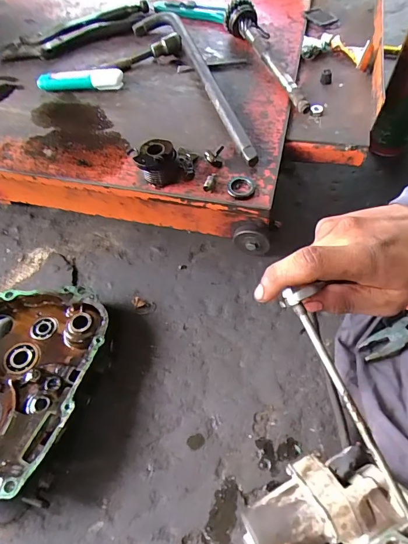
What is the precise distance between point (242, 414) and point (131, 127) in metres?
0.347

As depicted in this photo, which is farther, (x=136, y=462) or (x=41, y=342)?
(x=41, y=342)

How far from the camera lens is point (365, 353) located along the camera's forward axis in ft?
1.372

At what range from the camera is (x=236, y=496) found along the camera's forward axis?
1.198 feet

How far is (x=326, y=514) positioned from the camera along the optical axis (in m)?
0.282

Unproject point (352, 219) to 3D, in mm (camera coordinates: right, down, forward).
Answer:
(96, -34, 237)

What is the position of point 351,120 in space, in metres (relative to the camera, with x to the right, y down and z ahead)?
(0.164, -0.169, 0.406)

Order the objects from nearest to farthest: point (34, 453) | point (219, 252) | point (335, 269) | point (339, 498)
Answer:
point (335, 269), point (339, 498), point (34, 453), point (219, 252)

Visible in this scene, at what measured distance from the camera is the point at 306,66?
0.467 meters

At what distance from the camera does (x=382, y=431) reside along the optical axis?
1.157 ft

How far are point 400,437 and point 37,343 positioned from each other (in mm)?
404

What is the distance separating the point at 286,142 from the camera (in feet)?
1.303

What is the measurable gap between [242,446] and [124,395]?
146 millimetres

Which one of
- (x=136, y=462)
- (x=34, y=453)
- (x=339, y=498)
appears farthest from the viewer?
(x=136, y=462)

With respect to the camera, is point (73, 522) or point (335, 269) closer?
point (335, 269)

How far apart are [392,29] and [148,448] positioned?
0.955m

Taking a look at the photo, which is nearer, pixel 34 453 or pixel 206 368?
pixel 34 453

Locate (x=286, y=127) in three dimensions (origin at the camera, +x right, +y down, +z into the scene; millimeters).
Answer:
(90, -158, 400)

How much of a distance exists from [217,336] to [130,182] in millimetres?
214

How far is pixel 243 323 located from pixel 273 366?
6.6cm

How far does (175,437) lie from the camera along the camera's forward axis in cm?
39.8

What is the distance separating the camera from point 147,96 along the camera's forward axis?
444mm

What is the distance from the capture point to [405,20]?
0.811m
